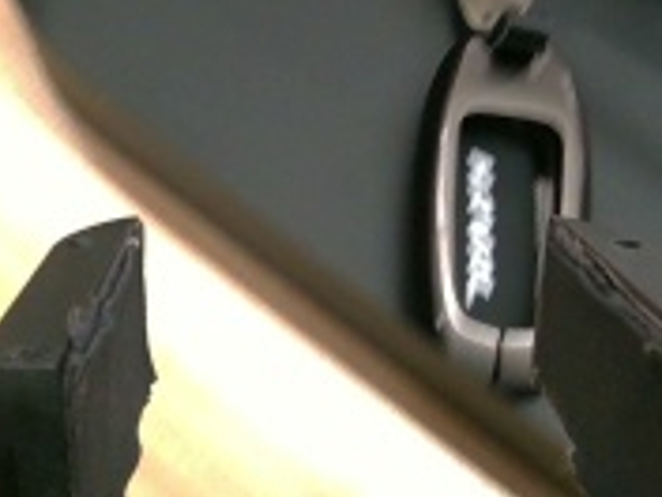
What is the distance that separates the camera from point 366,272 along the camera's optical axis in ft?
0.659

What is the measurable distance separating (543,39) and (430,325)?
78 millimetres

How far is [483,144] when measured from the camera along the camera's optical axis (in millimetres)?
204

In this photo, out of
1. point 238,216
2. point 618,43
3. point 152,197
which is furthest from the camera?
point 618,43

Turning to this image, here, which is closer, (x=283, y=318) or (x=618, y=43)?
(x=283, y=318)

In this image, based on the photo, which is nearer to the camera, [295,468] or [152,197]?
[295,468]

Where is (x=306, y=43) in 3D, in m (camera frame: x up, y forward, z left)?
(0.057, 0.225, 0.007)

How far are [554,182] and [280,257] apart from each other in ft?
0.228

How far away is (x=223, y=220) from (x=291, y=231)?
0.062 ft

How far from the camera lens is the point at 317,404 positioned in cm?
18.8

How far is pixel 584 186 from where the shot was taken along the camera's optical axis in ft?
0.658

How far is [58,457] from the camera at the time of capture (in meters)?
0.067

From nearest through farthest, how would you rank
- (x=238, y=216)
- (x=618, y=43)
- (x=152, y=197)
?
(x=238, y=216) < (x=152, y=197) < (x=618, y=43)

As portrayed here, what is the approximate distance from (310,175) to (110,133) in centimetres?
5.1

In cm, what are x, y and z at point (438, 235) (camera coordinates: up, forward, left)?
(0.3, 19.4, -2.5)

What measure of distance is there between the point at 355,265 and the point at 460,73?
5.5 centimetres

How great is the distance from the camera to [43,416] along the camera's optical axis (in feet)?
0.216

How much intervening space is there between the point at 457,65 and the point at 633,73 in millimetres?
55

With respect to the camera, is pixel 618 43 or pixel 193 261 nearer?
pixel 193 261

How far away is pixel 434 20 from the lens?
9.10 inches

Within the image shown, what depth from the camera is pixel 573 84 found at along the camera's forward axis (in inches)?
8.23

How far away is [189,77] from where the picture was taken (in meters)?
0.218

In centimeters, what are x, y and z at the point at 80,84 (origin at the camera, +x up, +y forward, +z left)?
(3.9, 19.0, 5.9)
